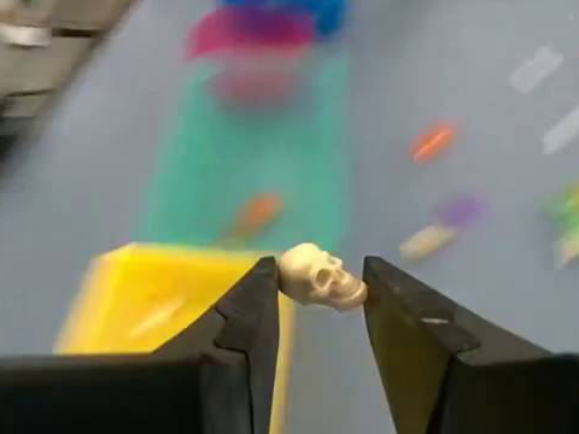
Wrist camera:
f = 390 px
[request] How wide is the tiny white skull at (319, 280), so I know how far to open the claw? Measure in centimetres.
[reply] 1.4 centimetres.
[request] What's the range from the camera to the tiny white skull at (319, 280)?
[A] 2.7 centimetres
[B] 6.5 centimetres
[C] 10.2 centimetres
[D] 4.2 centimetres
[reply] [C] 10.2 centimetres
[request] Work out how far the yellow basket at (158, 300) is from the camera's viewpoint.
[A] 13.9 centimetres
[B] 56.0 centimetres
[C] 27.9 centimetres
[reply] [C] 27.9 centimetres
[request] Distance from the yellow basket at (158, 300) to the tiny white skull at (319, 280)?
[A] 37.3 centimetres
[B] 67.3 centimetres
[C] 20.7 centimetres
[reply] [C] 20.7 centimetres
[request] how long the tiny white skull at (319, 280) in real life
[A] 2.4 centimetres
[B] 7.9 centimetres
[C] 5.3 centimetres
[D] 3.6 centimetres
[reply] [A] 2.4 centimetres
